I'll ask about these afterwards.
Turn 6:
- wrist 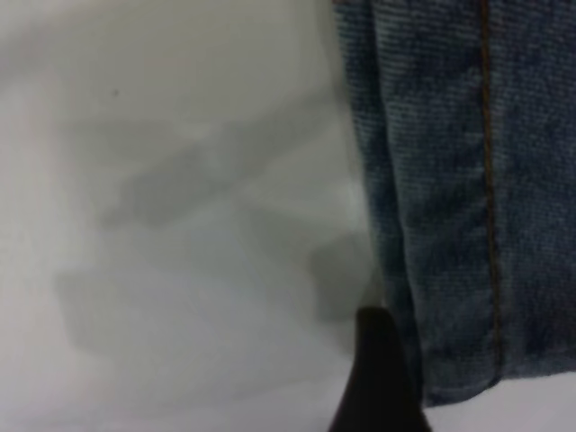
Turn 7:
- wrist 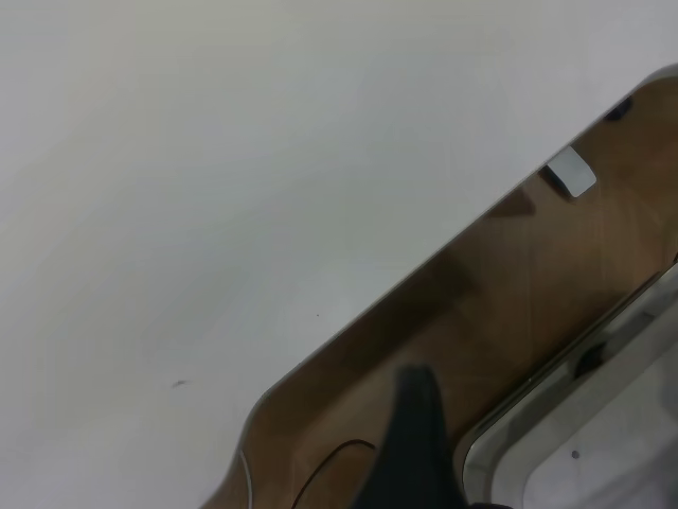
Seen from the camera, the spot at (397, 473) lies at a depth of 9 cm.
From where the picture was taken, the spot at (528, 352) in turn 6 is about 13 cm away.
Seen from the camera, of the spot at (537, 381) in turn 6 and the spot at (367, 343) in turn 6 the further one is the spot at (537, 381) in turn 6.
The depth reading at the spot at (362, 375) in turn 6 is 10 cm.
